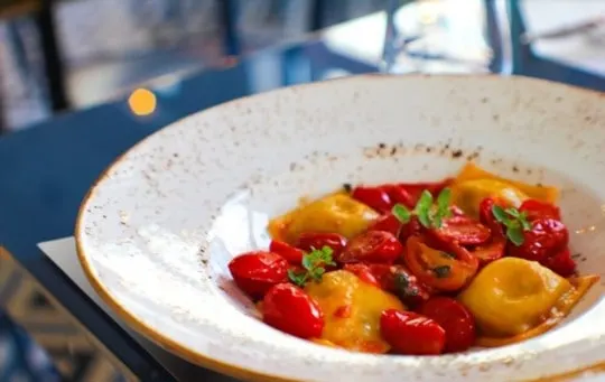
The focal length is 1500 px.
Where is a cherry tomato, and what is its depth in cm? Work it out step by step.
Position in the image: (392, 281)
Edges: (345, 264), (429, 296)
Span in pixels = sqrt((429 - 345)^2 + (296 - 264)^2) = 90 px
Actual span: about 3.6 cm
Depth = focal length * actual span / span in pixels = 1500 * 3.6 / 90 = 60.0 cm
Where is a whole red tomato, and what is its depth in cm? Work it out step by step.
Position in the image: (411, 333)
Edges: (380, 322), (444, 345)
Span in pixels = sqrt((444 - 380)^2 + (345 - 322)^2) = 68 px
Actual span: about 2.6 cm
Depth = focal length * actual span / span in pixels = 1500 * 2.6 / 68 = 57.4 cm
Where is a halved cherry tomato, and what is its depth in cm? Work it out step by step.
Position in the image: (439, 264)
Edges: (405, 253), (474, 275)
Span in pixels = sqrt((474 - 405)^2 + (275 - 253)^2) = 72 px
Actual span: about 2.9 cm
Depth = focal length * actual span / span in pixels = 1500 * 2.9 / 72 = 60.4 cm
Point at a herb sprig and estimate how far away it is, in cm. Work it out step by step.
Position in the image: (427, 210)
Edges: (394, 215), (448, 204)
Span in pixels = sqrt((448 - 394)^2 + (215 - 204)^2) = 55 px
Actual span: about 2.3 cm
Depth = focal length * actual span / span in pixels = 1500 * 2.3 / 55 = 62.7 cm
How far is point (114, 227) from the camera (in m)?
0.61
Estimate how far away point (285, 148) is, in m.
0.70
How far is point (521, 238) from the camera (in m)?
0.62
